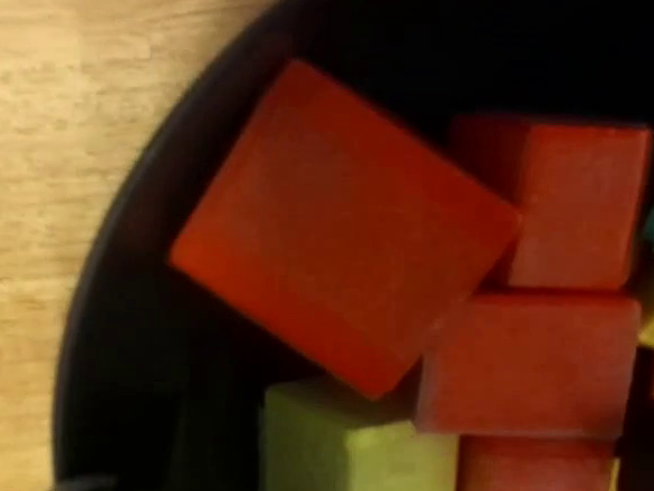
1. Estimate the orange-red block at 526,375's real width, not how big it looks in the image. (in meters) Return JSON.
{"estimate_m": 0.027}
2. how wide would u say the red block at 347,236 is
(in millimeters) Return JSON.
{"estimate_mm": 45}
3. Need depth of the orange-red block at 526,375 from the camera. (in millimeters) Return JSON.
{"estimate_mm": 147}
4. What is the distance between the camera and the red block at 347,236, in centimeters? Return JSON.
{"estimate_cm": 13.4}
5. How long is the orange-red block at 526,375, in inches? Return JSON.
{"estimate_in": 1.5}
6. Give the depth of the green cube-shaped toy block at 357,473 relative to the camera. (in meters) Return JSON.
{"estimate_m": 0.154}
